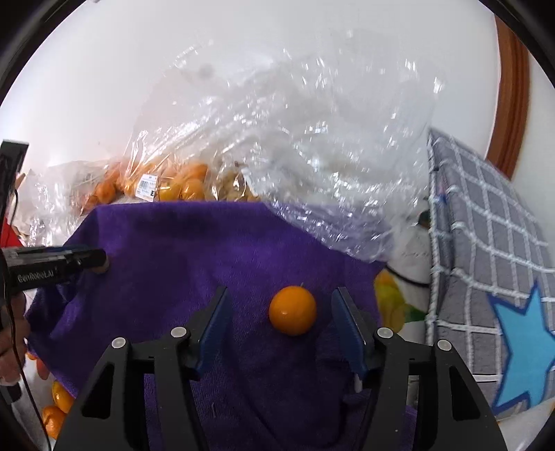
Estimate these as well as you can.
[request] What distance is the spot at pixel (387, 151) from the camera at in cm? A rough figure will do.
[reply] About 15 cm from the camera.
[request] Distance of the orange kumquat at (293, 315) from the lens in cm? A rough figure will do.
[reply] I'd estimate 12 cm.
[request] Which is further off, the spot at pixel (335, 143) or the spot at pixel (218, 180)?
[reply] Farther: the spot at pixel (218, 180)
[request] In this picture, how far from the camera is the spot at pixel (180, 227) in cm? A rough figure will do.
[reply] 21 cm.
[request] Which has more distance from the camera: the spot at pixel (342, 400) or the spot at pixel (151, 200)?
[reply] The spot at pixel (151, 200).
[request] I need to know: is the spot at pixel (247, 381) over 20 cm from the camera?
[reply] No.
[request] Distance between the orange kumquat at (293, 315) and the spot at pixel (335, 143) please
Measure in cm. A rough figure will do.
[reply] 16 cm or so.
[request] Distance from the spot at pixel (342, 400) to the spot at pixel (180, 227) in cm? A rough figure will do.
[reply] They're about 21 cm apart.
